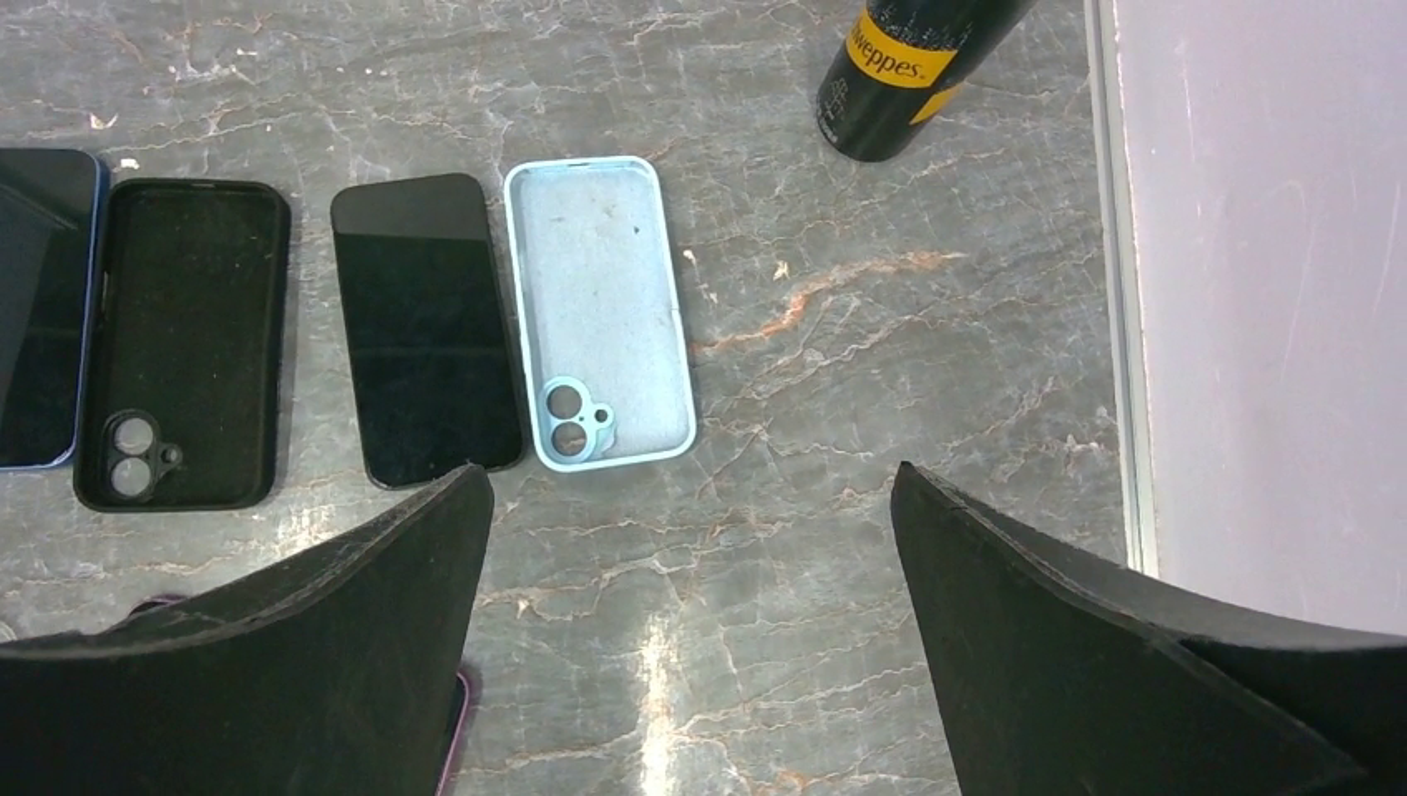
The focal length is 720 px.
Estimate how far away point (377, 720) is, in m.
0.10
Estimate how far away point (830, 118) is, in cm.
35.9
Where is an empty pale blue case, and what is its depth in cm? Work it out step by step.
Location: (598, 307)
Opposite edges: (577, 159), (620, 464)
Size in the image = sqrt((620 - 577)^2 + (464 - 159)^2) = 308 px
Actual size: about 15.4 cm
Distance = focal length * actual size / size in the image = 720 * 15.4 / 308 = 36.0 cm
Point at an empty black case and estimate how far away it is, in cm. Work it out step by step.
Location: (183, 340)
Opposite edges: (172, 512), (191, 179)
Size in the image = sqrt((191 - 172)^2 + (512 - 179)^2) = 334 px
Actual size: about 15.4 cm
Distance = focal length * actual size / size in the image = 720 * 15.4 / 334 = 33.2 cm
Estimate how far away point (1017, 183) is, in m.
0.40
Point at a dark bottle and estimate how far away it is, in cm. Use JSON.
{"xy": [905, 58], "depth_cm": 29.5}
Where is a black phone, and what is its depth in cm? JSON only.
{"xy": [427, 329], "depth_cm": 33.2}
